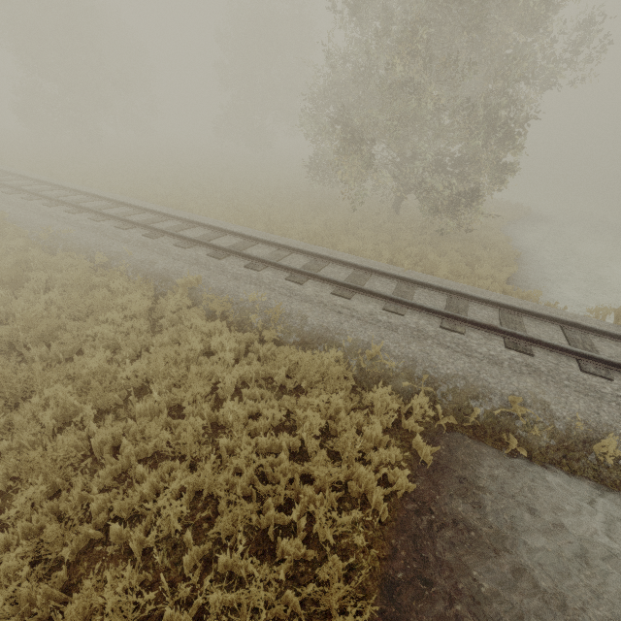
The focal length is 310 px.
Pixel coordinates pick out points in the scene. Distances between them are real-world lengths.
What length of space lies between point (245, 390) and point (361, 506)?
2636mm

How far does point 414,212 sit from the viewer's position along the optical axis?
805 inches

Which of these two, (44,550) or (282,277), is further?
(282,277)

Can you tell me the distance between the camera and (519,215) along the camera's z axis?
2417 cm

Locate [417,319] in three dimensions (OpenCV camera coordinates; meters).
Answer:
(2.60, 0.22, 7.52)

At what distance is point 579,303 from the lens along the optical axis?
1150 cm

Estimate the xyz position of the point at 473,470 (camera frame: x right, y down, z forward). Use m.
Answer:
(2.61, 2.57, 4.99)

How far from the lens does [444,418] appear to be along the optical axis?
5.63m

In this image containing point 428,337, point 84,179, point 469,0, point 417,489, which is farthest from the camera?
point 84,179

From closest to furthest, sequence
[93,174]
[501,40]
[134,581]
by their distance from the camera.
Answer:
[134,581]
[501,40]
[93,174]

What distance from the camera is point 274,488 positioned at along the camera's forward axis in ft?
12.9

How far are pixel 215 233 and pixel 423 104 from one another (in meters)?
8.96

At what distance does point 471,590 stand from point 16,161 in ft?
98.1

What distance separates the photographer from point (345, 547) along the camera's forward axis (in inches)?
151

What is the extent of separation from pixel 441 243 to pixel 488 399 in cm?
1041

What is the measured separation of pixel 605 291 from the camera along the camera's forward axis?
13.0 meters

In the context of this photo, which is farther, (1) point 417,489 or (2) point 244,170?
(2) point 244,170

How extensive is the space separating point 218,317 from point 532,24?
1669 cm

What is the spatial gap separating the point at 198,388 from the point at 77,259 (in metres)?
6.78

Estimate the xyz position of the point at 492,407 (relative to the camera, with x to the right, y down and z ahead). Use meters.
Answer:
(3.34, 1.77, 5.70)

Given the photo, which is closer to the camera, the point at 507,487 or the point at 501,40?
the point at 507,487

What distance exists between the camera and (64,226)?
1095 cm

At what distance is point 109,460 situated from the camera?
4.25m
